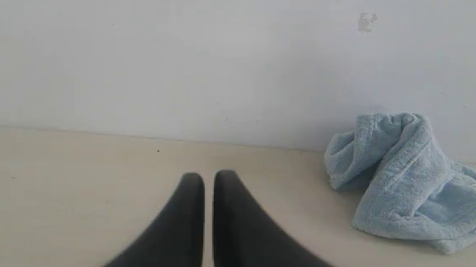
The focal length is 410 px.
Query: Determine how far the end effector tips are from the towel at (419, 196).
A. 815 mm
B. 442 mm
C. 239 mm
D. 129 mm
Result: B.
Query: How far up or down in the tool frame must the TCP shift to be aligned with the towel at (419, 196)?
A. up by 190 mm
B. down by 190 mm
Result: B.
